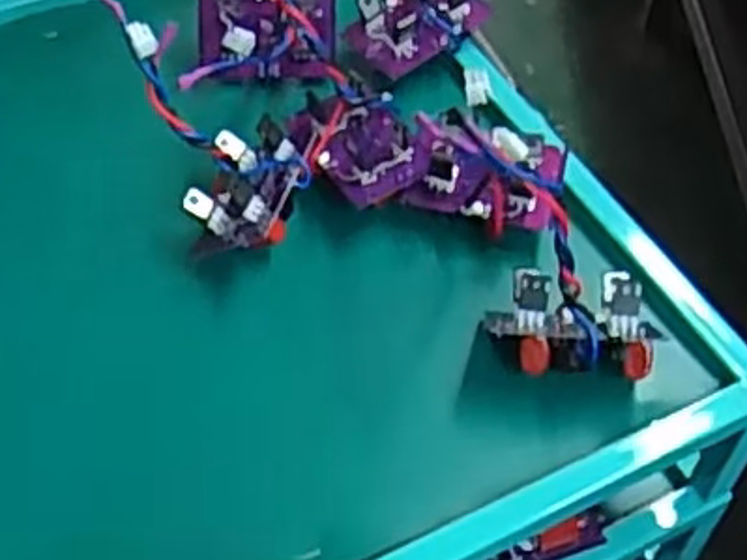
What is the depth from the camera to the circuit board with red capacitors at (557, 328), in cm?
65.9
